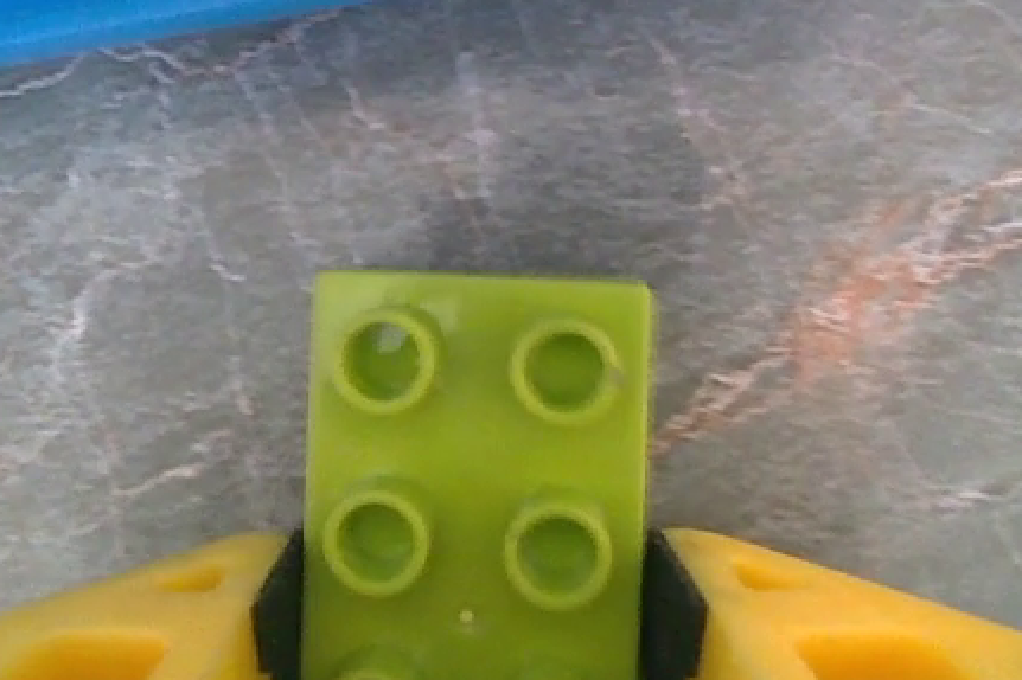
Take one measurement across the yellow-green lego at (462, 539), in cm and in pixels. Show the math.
Real size ≈ 3.1 cm
Edges: (303, 534), (642, 545)
Apparent size = √((642 − 303)² + (545 − 534)²) = 339 px
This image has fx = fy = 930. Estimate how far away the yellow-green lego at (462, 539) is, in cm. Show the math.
Distance from the camera = focal length × real size / apparent size = 930 × 3.1 / 339 = 8.5 cm
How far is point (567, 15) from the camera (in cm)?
9.5
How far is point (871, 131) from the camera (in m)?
0.09
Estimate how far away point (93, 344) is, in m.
0.10
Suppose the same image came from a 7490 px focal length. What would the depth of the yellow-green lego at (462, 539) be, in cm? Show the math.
Distance from the camera = focal length × real size / apparent size = 7490 × 3.1 / 339 = 68.5 cm
